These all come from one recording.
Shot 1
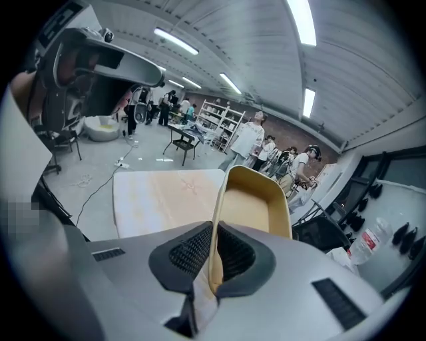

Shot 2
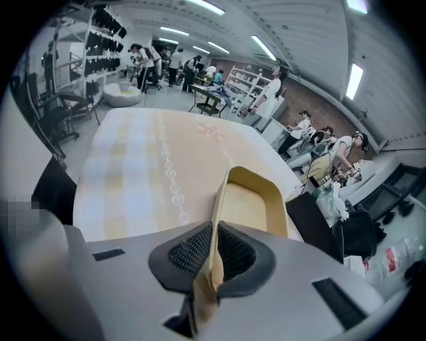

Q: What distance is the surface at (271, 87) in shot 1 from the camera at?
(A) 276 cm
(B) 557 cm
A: (A)
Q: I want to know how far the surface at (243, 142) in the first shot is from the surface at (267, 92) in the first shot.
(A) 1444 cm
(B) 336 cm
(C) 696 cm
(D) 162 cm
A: (B)
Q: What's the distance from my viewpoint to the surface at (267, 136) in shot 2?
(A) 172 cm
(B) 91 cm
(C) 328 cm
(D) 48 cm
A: (C)
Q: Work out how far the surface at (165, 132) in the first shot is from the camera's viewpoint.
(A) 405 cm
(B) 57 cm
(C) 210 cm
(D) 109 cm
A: (A)
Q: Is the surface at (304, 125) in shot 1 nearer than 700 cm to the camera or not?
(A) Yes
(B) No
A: (A)
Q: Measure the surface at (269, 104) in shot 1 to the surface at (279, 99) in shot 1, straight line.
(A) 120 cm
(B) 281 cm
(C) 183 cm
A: (A)
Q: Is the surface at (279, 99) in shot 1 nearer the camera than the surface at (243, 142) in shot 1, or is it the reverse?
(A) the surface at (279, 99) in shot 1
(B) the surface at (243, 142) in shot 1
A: (B)
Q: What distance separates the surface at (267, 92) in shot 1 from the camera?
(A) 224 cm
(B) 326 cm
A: (B)
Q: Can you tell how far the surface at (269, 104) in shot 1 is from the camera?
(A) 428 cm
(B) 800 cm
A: (A)
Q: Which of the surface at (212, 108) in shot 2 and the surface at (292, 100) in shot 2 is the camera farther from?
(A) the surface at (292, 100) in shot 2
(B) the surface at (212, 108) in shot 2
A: (A)
